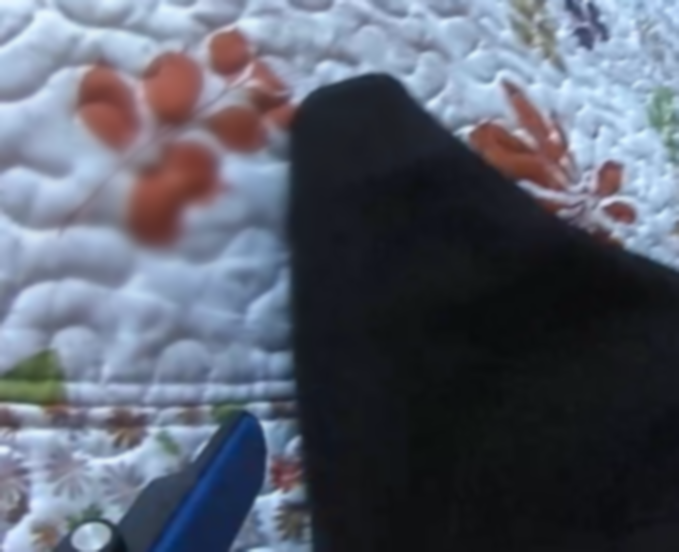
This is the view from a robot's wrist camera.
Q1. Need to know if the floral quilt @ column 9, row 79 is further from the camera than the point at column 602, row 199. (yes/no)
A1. No.

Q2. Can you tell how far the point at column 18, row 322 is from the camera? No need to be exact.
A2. 5 inches.

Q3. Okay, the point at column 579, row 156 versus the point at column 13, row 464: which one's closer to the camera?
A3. The point at column 13, row 464.

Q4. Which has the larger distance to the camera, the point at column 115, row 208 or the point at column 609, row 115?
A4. The point at column 609, row 115.

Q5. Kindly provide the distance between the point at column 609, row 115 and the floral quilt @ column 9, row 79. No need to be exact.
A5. 14 inches.

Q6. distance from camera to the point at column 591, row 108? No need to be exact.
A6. 13 inches.

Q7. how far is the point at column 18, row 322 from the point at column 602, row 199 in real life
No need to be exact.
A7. 12 inches.

